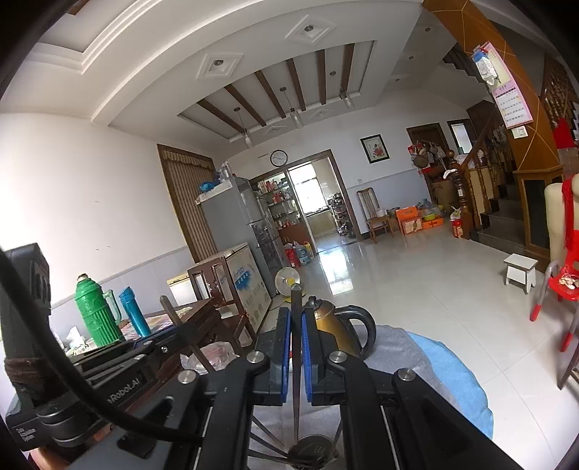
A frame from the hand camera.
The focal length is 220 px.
> Guess how far point [378, 133] is from the lens.
about 3.99 metres
> Is point [185, 249] farther from the camera than point [128, 173], or is it the other way around?
point [185, 249]
> So how far away from us is point [441, 143] in this picture?
about 3.79 metres
> For point [312, 160] and point [143, 250], which is farther from the camera?
point [312, 160]
